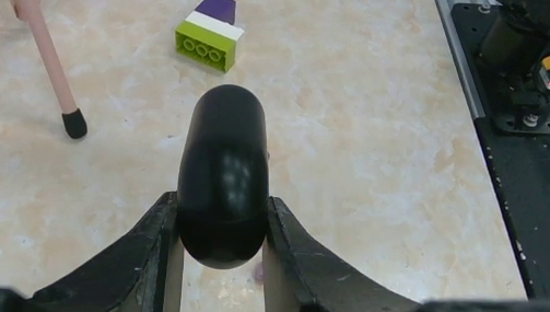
Relative to the camera, is pixel (250, 150) nearer than pixel (533, 254)?

yes

Which is nearer to the camera, would you say: pixel (277, 19) or pixel (255, 128)?

pixel (255, 128)

Please give distance of pixel (277, 19) from pixel (302, 158).

roughly 20.1 centimetres

Which is farther from the spot the photo was taken from, pixel (81, 178) or pixel (191, 67)?

pixel (191, 67)

How far back from the lens is pixel (302, 158)?

roughly 45.2 centimetres

What's the spatial distance between pixel (250, 150) and pixel (191, 67)?

roughly 39.5 centimetres

